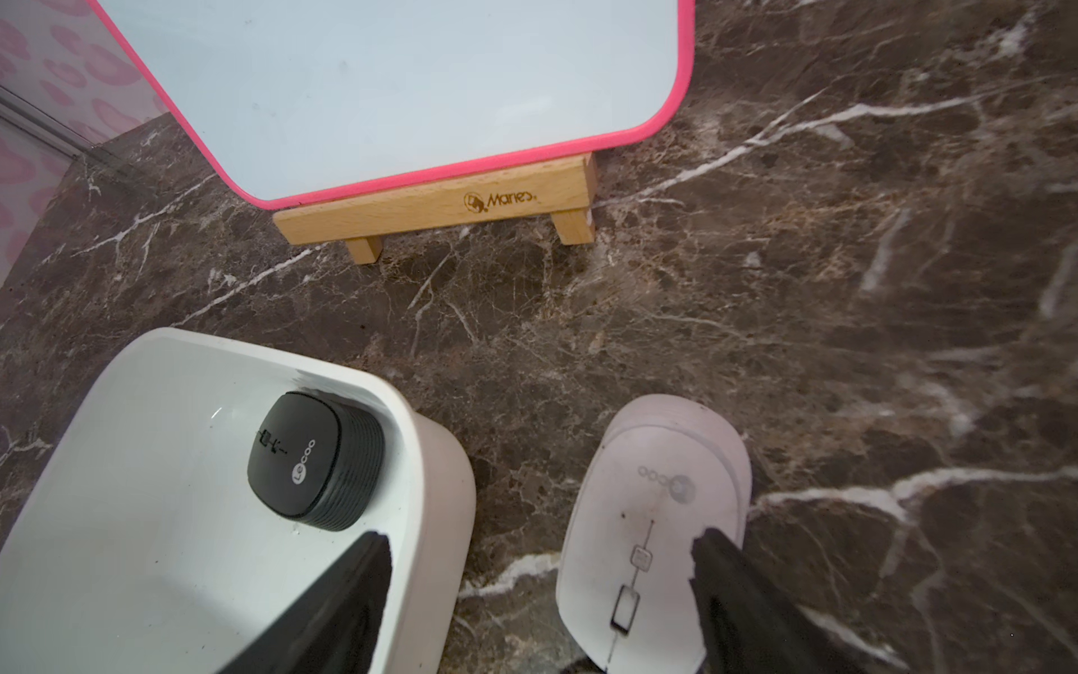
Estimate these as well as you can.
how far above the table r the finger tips 8.2 cm
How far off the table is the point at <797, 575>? 0.0 cm
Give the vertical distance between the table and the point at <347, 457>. 3.0 cm
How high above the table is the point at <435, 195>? 5.9 cm
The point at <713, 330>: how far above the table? 0.0 cm
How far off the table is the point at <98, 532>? 4.0 cm
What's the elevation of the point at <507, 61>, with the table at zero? 8.7 cm
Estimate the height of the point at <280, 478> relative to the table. 3.4 cm
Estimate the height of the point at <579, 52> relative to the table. 8.3 cm
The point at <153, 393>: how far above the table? 4.6 cm
